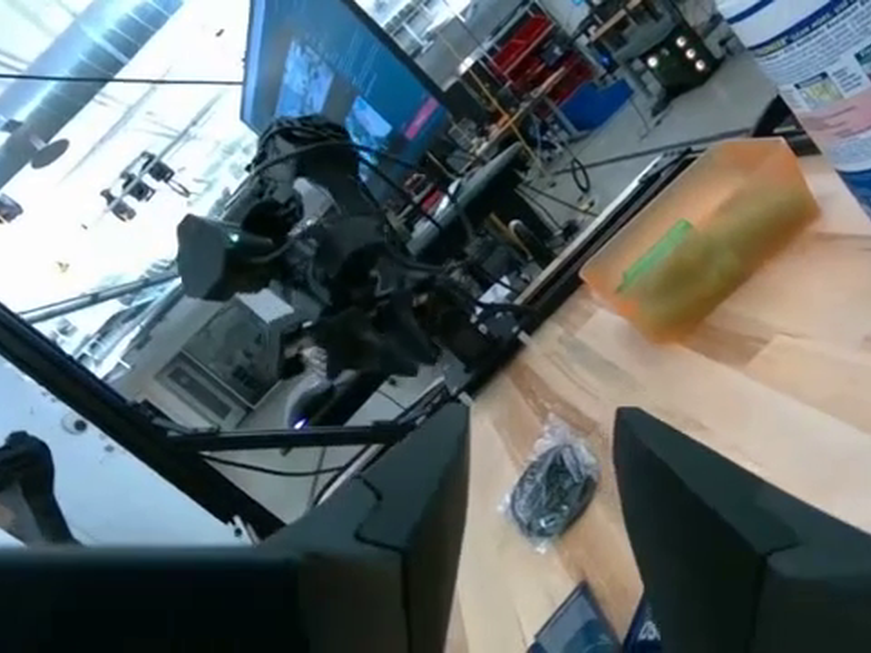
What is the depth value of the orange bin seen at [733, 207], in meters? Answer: 0.459
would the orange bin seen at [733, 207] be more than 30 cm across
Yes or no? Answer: No
